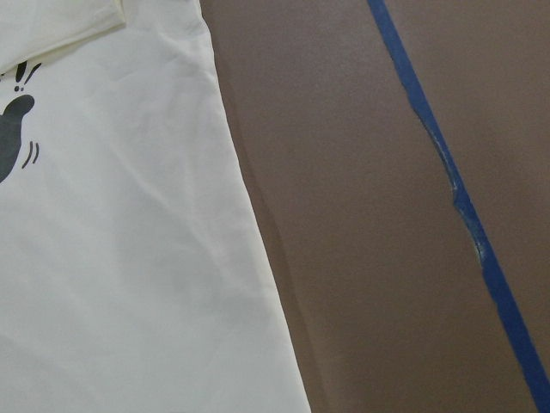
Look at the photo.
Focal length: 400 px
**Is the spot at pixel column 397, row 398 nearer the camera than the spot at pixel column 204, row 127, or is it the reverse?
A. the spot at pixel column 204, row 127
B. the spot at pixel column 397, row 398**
B. the spot at pixel column 397, row 398

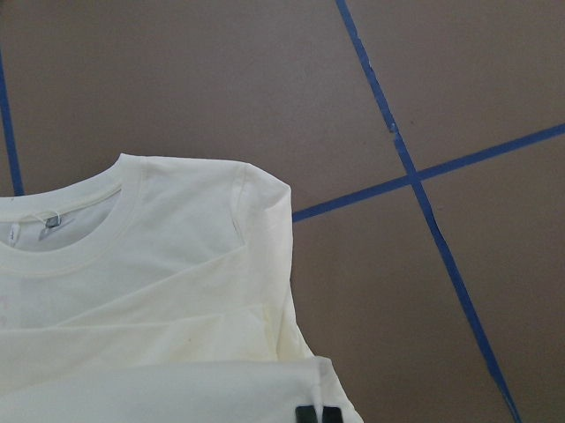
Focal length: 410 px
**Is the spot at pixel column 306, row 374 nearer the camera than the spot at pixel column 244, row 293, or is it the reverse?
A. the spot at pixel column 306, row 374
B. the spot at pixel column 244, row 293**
A. the spot at pixel column 306, row 374

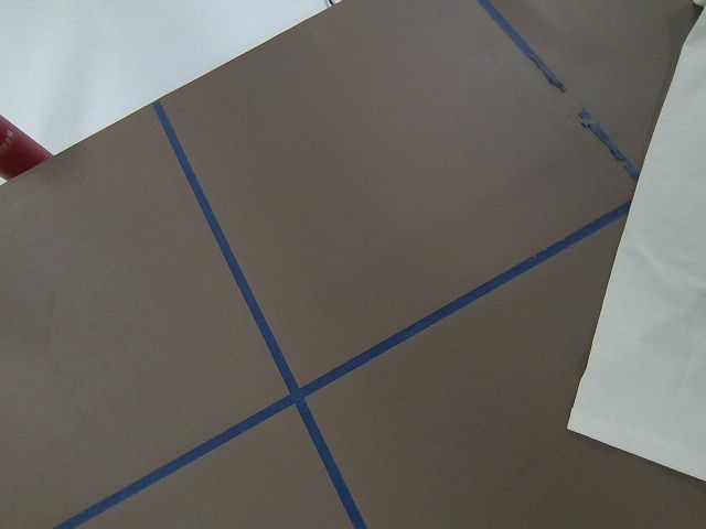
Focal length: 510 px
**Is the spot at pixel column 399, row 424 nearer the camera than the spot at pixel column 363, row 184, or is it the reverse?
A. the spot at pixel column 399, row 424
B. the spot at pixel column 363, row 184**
A. the spot at pixel column 399, row 424

